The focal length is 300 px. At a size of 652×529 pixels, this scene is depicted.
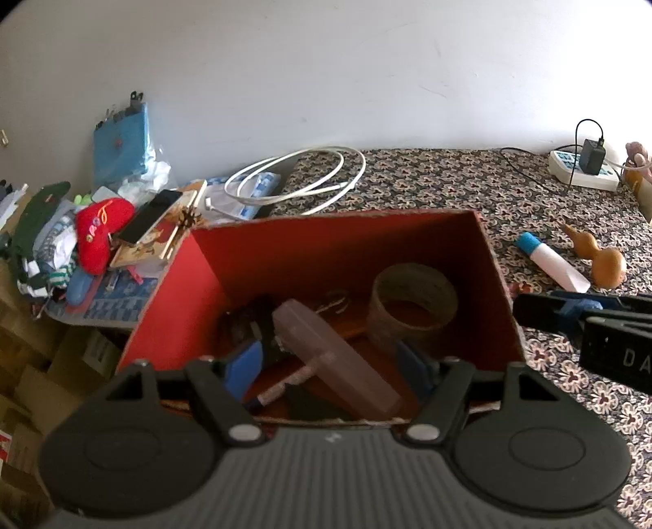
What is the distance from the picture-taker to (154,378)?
0.079m

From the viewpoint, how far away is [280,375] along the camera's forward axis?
298 mm

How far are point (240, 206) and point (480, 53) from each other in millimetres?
570

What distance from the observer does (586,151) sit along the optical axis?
0.407 m

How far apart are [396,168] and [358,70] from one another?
0.222 m

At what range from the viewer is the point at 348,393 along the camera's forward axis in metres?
0.237

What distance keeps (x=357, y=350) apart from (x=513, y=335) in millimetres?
172

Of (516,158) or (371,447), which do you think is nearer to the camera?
(371,447)

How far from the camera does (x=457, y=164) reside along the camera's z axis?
1.791 feet

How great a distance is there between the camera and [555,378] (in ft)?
0.820

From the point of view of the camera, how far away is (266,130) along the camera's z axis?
632 millimetres

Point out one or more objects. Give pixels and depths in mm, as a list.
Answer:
- tape roll [413, 299]: 330 mm

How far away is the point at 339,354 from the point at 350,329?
0.074 m

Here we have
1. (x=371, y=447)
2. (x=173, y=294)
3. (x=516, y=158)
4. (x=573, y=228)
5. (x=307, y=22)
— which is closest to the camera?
(x=371, y=447)

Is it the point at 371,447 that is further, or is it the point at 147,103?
the point at 147,103

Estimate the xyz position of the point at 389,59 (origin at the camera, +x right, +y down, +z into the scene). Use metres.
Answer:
(0.103, -0.419, 0.488)

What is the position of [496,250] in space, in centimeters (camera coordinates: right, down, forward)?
(22.3, -3.0, 38.4)

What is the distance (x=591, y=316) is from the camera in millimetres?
88
